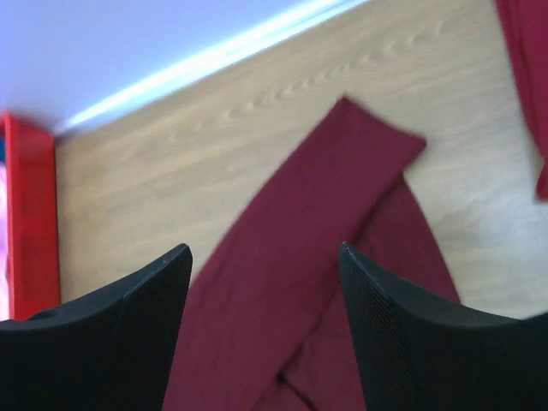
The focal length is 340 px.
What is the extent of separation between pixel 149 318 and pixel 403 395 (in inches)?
2.82

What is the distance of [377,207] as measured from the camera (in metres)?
0.316

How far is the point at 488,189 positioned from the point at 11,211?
0.624 metres

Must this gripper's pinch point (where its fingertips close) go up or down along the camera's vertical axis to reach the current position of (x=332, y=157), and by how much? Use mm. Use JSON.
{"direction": "up", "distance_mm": 69}

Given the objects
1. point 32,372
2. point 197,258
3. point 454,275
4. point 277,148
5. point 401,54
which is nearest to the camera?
point 32,372

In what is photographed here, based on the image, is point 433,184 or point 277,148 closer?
point 433,184

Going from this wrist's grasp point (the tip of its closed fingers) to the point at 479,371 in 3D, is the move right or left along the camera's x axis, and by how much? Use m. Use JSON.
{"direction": "right", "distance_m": 0.037}

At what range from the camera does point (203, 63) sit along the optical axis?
0.437m

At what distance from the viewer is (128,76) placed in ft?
1.543

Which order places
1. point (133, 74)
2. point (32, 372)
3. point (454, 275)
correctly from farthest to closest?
1. point (133, 74)
2. point (454, 275)
3. point (32, 372)

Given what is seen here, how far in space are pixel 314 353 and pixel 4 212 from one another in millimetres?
520

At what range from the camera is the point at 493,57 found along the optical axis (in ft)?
0.916

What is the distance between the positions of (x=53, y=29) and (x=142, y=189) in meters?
0.211

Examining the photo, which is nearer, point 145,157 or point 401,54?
point 401,54

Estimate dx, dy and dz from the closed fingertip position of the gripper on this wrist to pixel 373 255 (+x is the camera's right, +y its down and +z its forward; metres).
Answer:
(0.097, 0.026, 0.166)

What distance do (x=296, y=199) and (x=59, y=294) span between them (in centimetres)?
46.4

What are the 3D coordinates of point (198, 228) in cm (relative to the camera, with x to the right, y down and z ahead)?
(-9.8, 2.6, 42.4)

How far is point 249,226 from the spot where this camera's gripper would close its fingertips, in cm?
23.0

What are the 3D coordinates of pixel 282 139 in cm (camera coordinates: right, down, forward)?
(0.6, -7.6, 37.3)

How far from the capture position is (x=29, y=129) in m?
0.556

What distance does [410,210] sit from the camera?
0.992 ft

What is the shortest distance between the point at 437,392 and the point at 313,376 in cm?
30.3

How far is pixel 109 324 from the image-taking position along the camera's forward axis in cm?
7.7

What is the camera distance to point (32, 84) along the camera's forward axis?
18.23 inches

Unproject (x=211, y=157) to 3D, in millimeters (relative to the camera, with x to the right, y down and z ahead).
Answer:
(-82, -62, 421)

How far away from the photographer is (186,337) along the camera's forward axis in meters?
0.405

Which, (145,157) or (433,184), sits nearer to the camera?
(433,184)
